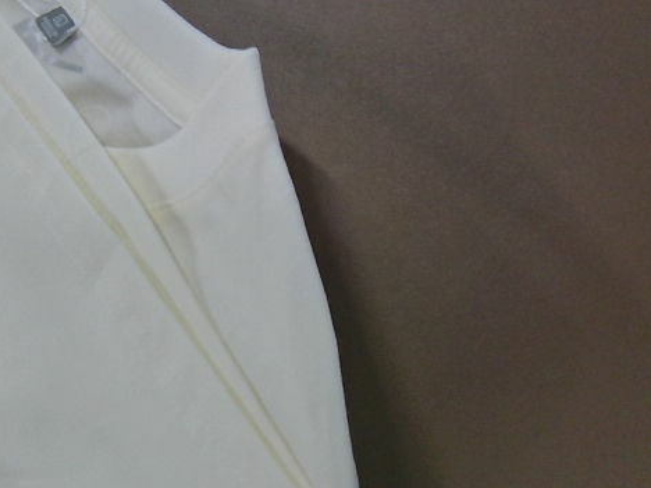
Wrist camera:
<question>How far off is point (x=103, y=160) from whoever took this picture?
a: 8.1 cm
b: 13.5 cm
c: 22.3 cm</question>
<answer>c: 22.3 cm</answer>
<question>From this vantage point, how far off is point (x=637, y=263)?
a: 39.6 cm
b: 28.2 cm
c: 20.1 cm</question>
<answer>c: 20.1 cm</answer>
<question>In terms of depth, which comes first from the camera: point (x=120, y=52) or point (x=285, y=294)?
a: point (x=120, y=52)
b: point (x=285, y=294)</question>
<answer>b: point (x=285, y=294)</answer>
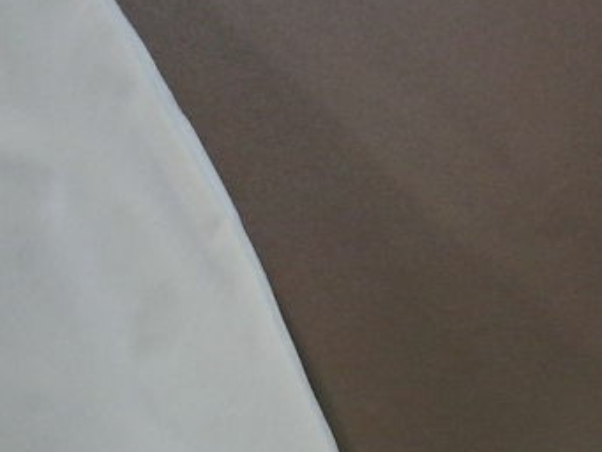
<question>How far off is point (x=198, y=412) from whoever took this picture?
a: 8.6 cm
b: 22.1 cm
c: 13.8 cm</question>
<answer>b: 22.1 cm</answer>
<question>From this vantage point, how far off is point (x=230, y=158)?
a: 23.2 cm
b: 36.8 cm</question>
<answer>a: 23.2 cm</answer>
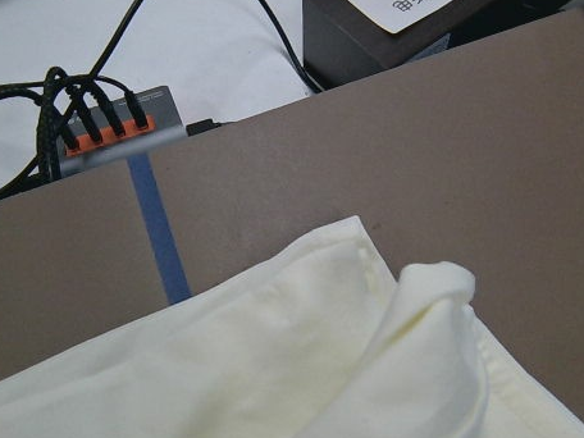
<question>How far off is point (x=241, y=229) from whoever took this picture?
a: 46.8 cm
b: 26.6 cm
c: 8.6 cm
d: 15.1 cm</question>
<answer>b: 26.6 cm</answer>
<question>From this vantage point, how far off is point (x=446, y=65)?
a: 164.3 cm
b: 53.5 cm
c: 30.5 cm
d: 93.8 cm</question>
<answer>c: 30.5 cm</answer>
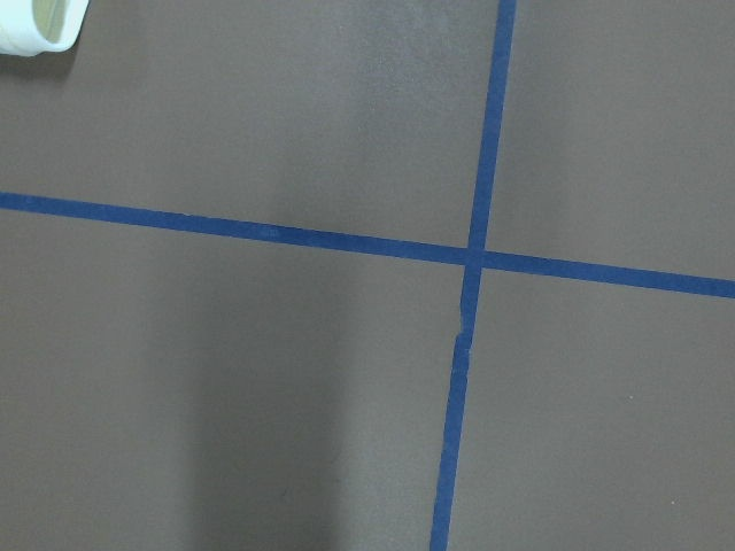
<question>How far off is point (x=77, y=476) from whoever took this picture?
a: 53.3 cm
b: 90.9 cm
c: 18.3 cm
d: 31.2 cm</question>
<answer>d: 31.2 cm</answer>
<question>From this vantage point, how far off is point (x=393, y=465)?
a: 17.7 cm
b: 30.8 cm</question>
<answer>b: 30.8 cm</answer>
